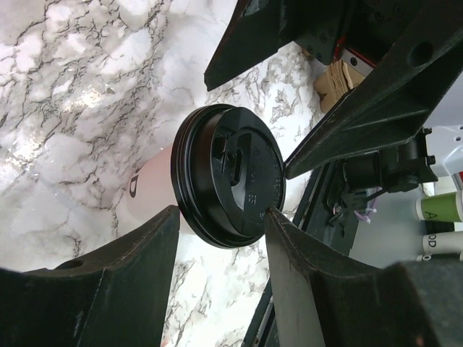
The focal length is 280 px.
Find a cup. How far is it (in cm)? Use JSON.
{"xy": [444, 207], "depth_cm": 74.3}
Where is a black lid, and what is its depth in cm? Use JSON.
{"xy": [227, 162], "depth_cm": 15.9}
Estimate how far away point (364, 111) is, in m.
0.14
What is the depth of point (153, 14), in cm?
30.0
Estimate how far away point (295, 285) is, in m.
0.07
